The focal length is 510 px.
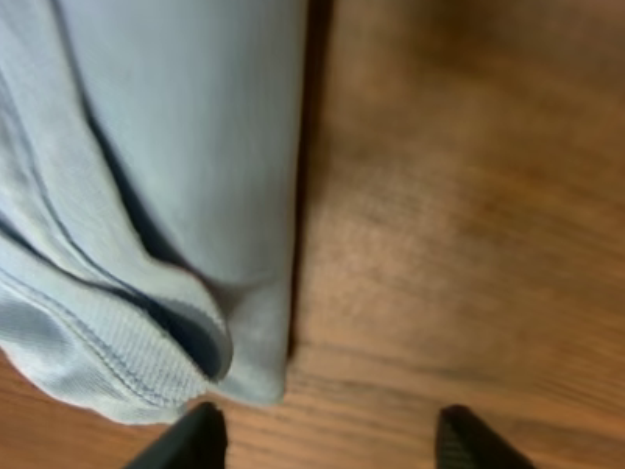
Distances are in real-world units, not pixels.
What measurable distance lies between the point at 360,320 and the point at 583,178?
2.50 inches

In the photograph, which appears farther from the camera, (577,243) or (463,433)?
(577,243)

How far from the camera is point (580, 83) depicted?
0.093 metres

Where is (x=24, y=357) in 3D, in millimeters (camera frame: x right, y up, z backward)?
(-70, -30, -123)

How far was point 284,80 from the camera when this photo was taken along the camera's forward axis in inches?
3.57

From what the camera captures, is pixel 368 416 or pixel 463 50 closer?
pixel 463 50

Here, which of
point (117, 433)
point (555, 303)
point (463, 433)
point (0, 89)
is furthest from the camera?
point (117, 433)

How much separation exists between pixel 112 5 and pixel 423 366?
11.1 centimetres

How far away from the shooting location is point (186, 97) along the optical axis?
0.292 feet

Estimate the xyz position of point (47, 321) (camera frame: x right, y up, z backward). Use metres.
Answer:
(-0.061, -0.020, -0.118)

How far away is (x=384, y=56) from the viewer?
3.90 inches

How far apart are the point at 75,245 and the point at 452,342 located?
0.094 meters

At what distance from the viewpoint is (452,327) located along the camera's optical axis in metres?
0.129

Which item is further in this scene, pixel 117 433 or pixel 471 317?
pixel 117 433

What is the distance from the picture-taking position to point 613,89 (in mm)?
93

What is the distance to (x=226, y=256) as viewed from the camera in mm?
108

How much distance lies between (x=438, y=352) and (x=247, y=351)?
2.01 inches

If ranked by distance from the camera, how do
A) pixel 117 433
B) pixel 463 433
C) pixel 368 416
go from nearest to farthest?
1. pixel 463 433
2. pixel 368 416
3. pixel 117 433

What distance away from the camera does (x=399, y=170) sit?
110mm

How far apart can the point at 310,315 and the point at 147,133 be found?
6.6 cm

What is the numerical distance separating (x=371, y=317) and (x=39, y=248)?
80mm

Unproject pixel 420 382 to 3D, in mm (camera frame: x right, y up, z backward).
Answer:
(31, -42, -141)

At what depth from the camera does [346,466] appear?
0.167 metres
